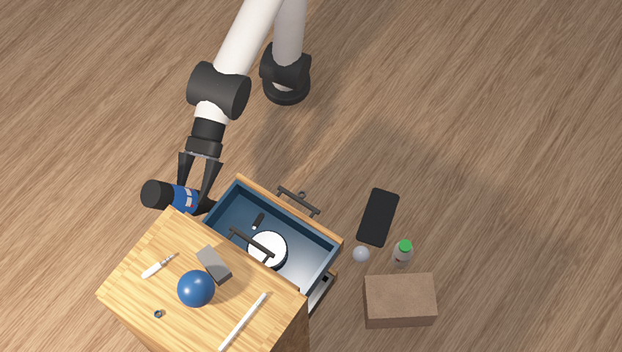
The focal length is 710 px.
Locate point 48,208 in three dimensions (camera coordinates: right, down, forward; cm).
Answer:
(-67.8, 8.4, 184.3)

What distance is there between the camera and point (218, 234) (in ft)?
4.431

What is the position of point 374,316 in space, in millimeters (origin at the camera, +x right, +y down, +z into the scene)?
(144, 318, 1614)

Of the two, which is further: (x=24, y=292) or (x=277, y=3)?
(x=24, y=292)

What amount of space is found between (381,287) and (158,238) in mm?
565

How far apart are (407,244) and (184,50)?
2.878ft

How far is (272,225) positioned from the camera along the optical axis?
1.519 m

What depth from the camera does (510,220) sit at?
71.66 inches

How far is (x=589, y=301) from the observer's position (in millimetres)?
1727

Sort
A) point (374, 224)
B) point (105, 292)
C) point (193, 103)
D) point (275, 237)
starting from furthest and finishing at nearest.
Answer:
point (374, 224), point (193, 103), point (275, 237), point (105, 292)

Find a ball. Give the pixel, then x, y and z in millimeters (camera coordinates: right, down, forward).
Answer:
(196, 288), at (-196, 192, 1217)

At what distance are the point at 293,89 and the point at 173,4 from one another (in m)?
0.489

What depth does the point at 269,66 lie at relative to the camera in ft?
6.145

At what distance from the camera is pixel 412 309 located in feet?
5.317

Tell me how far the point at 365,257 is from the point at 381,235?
8.5 centimetres

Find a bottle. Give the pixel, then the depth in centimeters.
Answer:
[402,254], 168.9 centimeters

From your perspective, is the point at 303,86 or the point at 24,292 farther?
the point at 303,86

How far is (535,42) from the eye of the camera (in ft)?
6.758

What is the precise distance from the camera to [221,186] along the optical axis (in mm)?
1867
